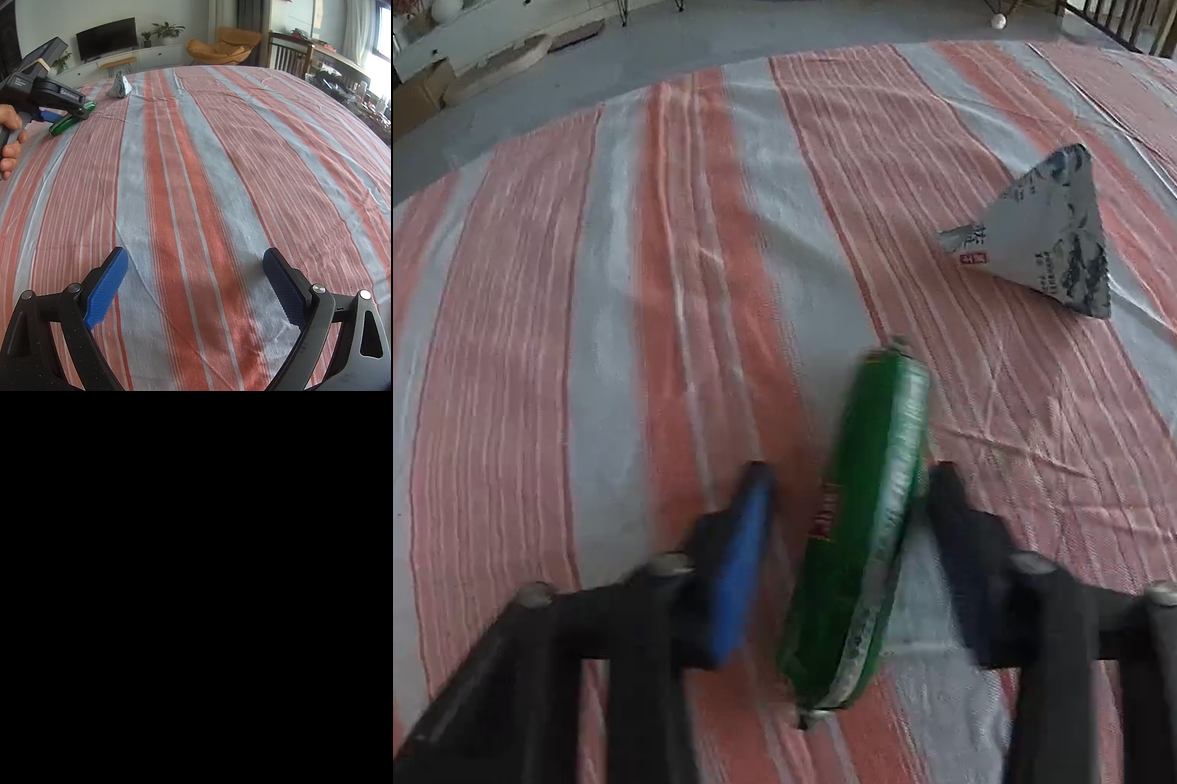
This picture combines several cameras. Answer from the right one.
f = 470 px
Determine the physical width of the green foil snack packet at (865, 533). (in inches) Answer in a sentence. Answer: A grasp on the green foil snack packet at (865, 533) requires a jaw opening of about 0.8 inches.
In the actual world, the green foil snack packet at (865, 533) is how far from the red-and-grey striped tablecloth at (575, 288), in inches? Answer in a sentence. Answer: Taking depth into account, the green foil snack packet at (865, 533) and the red-and-grey striped tablecloth at (575, 288) are 5.5 inches apart.
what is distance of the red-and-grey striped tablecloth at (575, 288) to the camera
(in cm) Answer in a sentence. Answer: The red-and-grey striped tablecloth at (575, 288) sits 15.9 centimeters from the camera.
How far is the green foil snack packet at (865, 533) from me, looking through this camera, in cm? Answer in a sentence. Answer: The camera sees the green foil snack packet at (865, 533) at a depth of 10.0 centimeters.
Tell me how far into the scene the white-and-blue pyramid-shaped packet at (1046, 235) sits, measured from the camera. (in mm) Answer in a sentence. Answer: In this image, the depth of the white-and-blue pyramid-shaped packet at (1046, 235) is roughly 138 millimeters.
